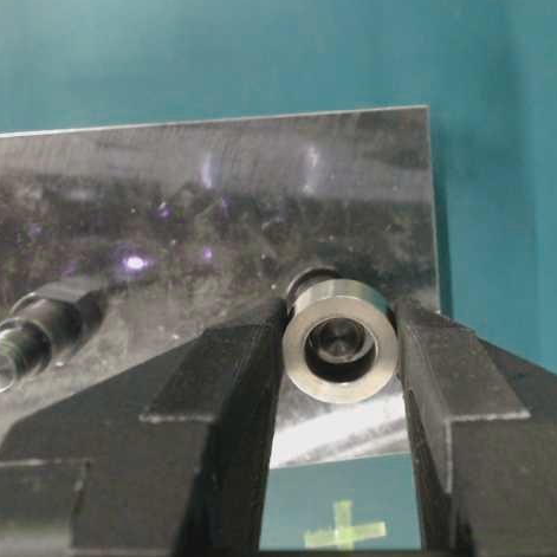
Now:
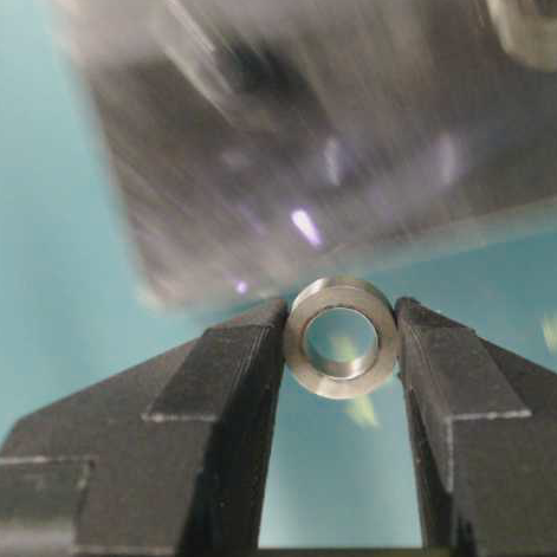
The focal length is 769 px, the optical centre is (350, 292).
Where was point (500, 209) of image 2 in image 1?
hidden
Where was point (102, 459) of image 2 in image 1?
on the gripper
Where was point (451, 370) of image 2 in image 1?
on the gripper
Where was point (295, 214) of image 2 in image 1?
hidden
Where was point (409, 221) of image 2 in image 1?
hidden
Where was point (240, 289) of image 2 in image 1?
hidden
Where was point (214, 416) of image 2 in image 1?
on the gripper
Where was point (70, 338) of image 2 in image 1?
out of view
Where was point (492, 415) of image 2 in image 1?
on the gripper
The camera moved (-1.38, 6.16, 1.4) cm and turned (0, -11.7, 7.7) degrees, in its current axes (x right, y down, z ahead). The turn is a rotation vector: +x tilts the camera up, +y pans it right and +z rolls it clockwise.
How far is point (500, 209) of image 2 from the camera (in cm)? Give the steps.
Match in image 1: hidden, so can't triangulate
Estimated depth ≈ 20.5 cm
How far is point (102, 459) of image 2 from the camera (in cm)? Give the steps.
Match in image 1: it moves with the camera, so can't triangulate
Estimated depth ≈ 8.1 cm
